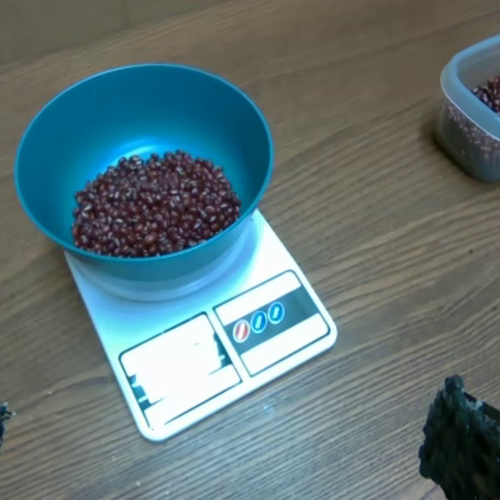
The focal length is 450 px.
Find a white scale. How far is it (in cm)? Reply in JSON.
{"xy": [209, 332], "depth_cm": 31.6}
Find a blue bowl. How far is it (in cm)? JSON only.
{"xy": [143, 110], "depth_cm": 35.7}
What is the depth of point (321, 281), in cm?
35.9
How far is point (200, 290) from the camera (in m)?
0.329
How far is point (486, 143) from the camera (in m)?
0.364
